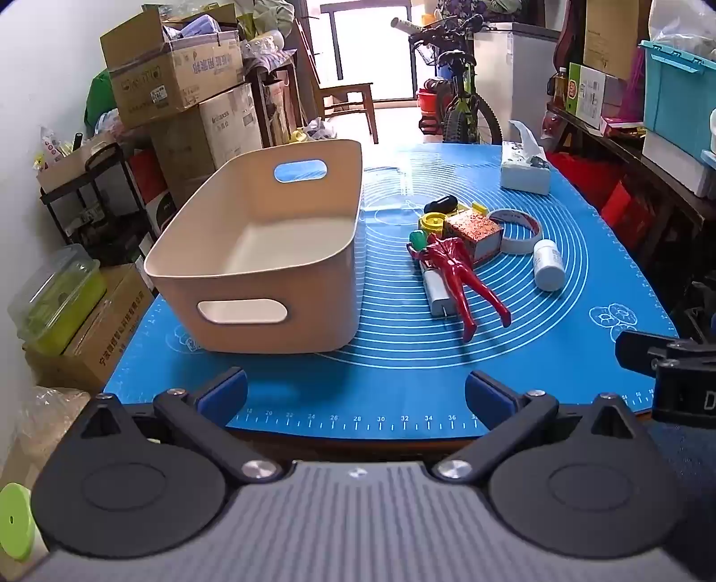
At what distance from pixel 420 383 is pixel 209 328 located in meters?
0.191

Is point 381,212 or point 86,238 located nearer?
point 381,212

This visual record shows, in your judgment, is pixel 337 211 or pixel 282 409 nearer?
pixel 282 409

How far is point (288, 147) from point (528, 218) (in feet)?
1.156

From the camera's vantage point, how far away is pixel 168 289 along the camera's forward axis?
24.2 cm

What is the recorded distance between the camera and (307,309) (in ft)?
0.838

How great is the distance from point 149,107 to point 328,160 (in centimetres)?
74.0

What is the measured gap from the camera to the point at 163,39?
23.17 inches

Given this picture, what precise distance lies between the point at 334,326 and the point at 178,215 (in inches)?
8.09

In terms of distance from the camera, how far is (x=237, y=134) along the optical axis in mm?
1043

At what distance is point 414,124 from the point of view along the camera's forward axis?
7.662 feet

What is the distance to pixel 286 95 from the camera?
5.288ft

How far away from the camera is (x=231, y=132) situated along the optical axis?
1.007 m

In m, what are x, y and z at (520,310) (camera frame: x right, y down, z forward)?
(0.168, 0.017, 0.321)

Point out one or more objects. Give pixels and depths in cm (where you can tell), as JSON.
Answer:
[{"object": "white charger", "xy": [436, 291], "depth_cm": 32.1}, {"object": "tape roll", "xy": [519, 231], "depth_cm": 42.5}, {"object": "red figurine", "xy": [457, 273], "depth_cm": 31.6}, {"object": "bicycle", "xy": [457, 90]}, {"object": "blue mat", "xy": [403, 358], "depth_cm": 29.6}, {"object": "empty beige bin", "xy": [269, 251], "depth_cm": 43.9}]

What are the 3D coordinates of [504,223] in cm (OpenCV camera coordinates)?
(20.6, -10.0, 43.9)

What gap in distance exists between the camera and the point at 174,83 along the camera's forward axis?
2.257 ft

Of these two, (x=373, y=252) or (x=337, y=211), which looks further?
(x=337, y=211)
